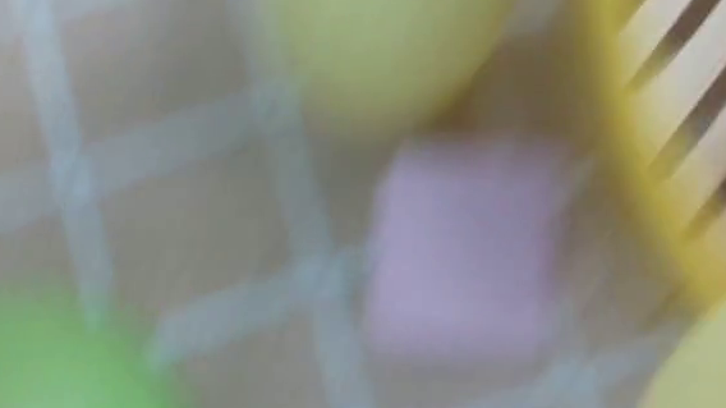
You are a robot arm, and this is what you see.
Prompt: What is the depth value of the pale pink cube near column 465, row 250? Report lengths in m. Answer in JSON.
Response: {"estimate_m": 0.227}

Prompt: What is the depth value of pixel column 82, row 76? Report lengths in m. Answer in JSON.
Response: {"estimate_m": 0.275}

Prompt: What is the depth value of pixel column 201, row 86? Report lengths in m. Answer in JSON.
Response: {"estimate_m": 0.272}

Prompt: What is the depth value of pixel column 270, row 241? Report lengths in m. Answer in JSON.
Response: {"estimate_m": 0.267}

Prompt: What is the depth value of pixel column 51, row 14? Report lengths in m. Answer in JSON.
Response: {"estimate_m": 0.277}

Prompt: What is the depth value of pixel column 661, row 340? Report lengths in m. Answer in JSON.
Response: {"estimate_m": 0.256}

